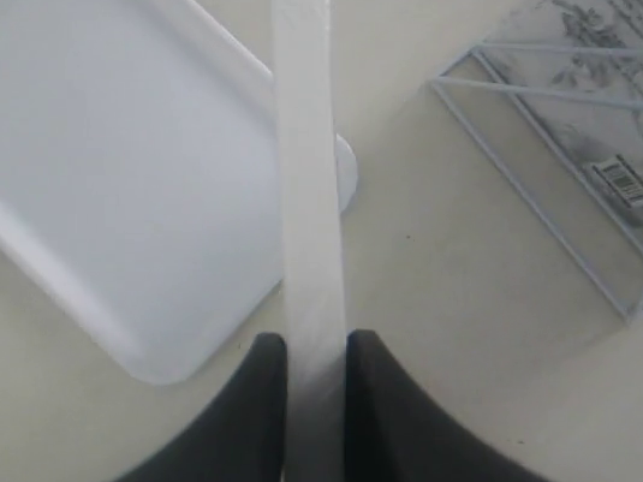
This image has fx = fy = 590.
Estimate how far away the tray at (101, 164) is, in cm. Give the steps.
True size ~ 20.3 cm
Opposite edges: (14, 261), (232, 37)
Size in pixels = sqrt((232 - 14)**2 + (261 - 37)**2) = 313 px
Distance from the camera = focal length * true size / size in pixels = 590 * 20.3 / 313 = 38.3 cm
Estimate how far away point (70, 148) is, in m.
0.391
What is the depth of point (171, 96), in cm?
39.0
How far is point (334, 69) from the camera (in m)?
0.388
